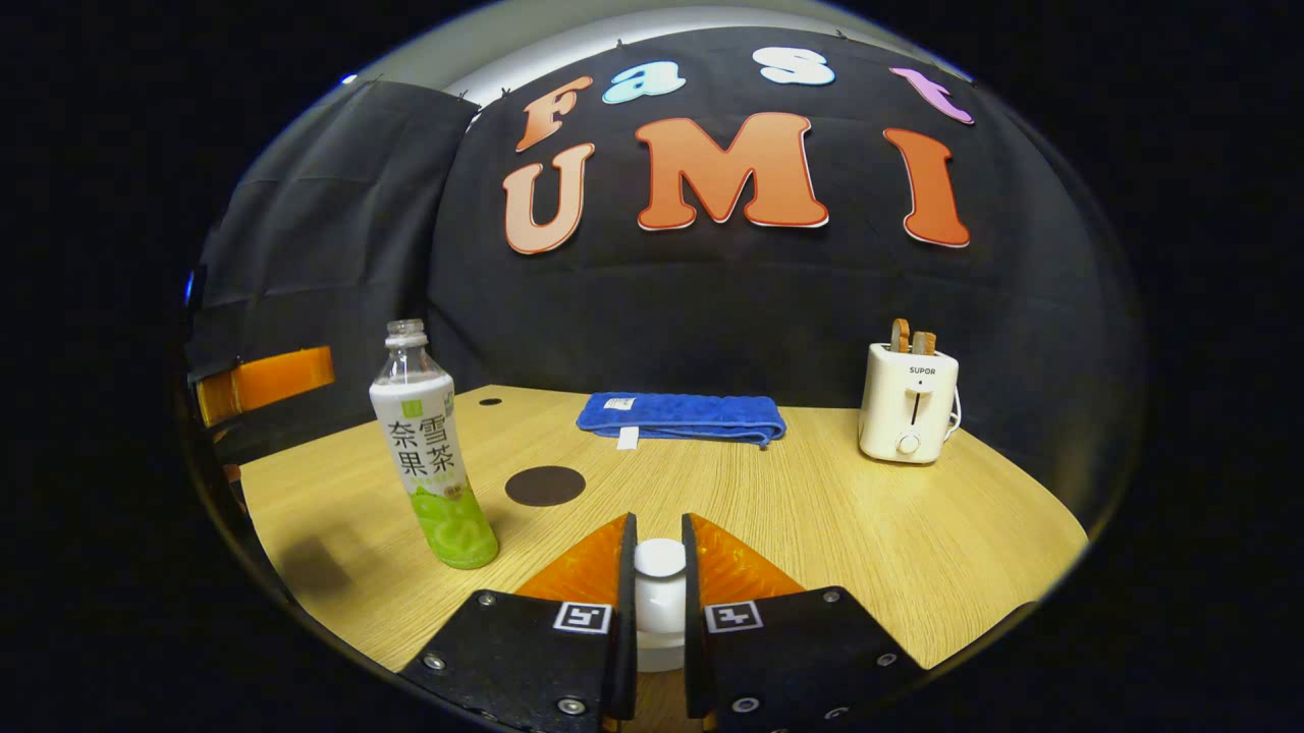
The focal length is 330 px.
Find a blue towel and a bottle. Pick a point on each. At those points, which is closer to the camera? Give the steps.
Blue towel: pixel (672, 415), depth ≈ 58.1 cm
Bottle: pixel (414, 385), depth ≈ 16.2 cm
Compare the depths: 16.2 < 58.1
Answer: bottle
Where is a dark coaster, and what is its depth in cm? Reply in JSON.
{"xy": [550, 485], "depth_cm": 37.2}
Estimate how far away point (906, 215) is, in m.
0.426
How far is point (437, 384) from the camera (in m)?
0.175
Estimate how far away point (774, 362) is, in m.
0.640
